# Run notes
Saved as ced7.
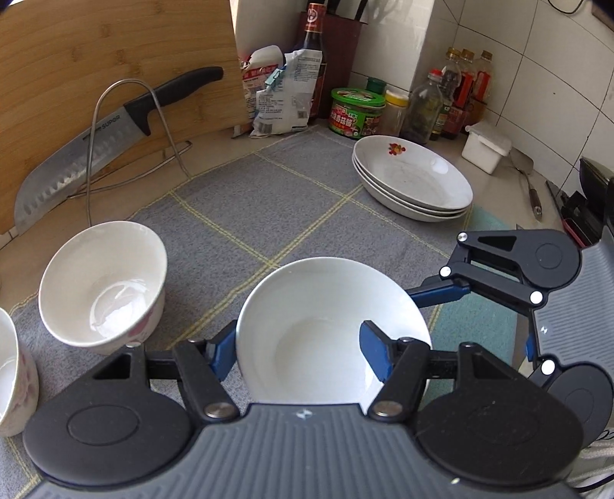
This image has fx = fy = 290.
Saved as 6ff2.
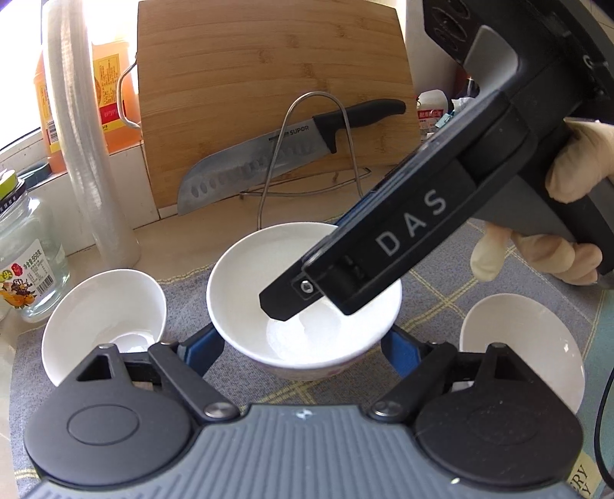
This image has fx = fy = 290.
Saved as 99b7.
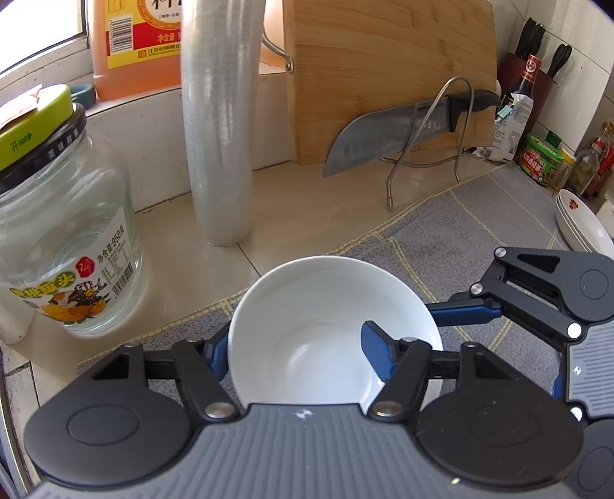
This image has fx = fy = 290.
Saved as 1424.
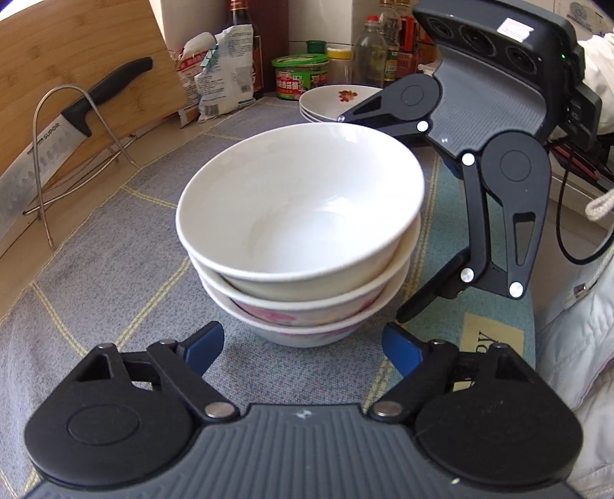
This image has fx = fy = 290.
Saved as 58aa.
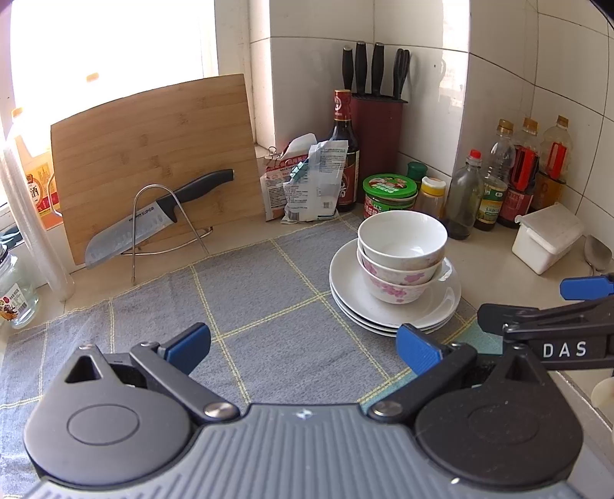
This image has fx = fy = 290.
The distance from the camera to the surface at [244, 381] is 299 mm.
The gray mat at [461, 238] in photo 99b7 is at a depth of 278 mm.
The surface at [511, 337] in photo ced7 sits 247 mm from the camera.
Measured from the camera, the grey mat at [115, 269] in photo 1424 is 200 mm away.
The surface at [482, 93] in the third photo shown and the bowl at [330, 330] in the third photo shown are 336 mm apart.
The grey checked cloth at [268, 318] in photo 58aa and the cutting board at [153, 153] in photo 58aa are 315 mm apart.
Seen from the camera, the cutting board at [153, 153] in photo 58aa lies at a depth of 390 mm.
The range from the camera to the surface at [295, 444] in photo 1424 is 46 mm.
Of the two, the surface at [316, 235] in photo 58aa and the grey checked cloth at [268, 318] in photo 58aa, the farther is the surface at [316, 235] in photo 58aa.
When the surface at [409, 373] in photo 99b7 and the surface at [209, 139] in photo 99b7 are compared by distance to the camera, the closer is the surface at [409, 373] in photo 99b7.
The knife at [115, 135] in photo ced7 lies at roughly 235 mm from the camera.
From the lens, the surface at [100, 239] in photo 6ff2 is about 245 mm away.
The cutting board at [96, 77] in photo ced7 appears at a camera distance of 196 mm.
